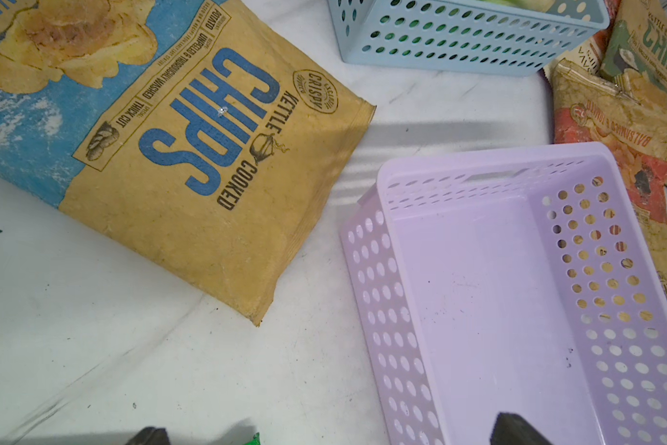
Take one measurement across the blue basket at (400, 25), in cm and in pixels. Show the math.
True size: about 27.9 cm
Opposite edges: (331, 13), (605, 27)
Size in pixels = sqrt((605 - 331)^2 + (27 - 13)^2) = 274 px
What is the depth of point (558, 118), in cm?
38.8
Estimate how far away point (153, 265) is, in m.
0.214
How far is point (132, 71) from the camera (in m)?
0.216
